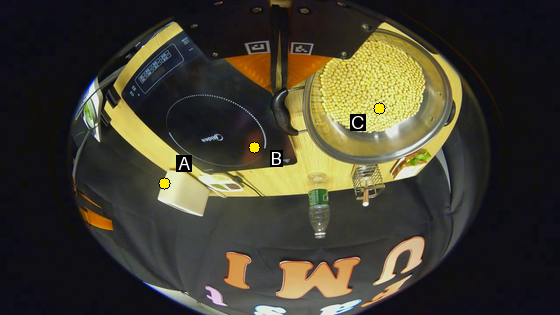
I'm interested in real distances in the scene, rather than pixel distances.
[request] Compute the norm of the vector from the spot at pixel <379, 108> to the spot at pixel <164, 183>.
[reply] 672 millimetres
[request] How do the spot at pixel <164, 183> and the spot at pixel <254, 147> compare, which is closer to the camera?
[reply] the spot at pixel <254, 147>
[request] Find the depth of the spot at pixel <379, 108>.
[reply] 188 millimetres
